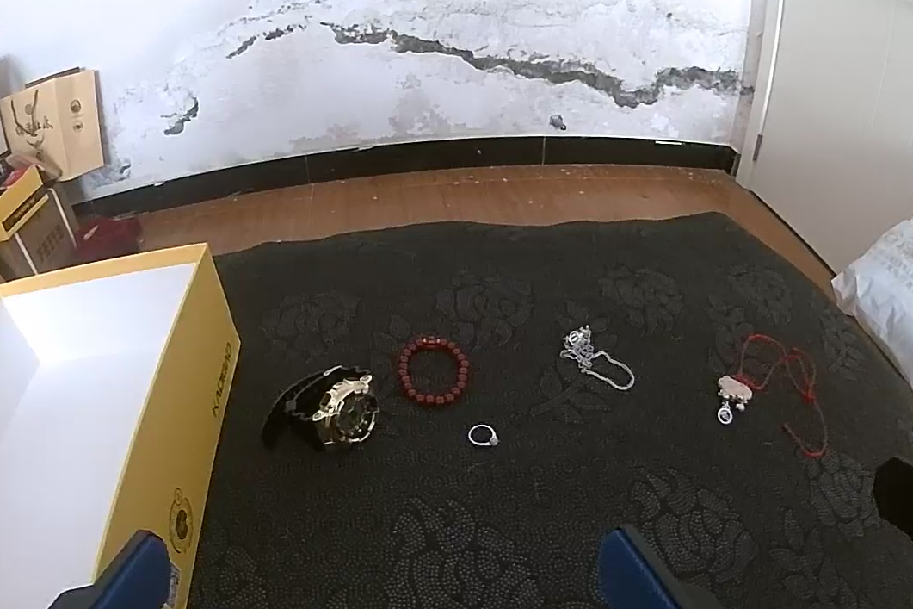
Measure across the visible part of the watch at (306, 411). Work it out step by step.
True size: about 8.2 cm
Endpoints: (267, 419), (375, 399)
Size in pixels = sqrt((375 - 267)^2 + (419 - 399)^2) = 110 px
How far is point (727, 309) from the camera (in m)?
0.449
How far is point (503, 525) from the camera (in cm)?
32.8
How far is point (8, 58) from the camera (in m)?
1.171
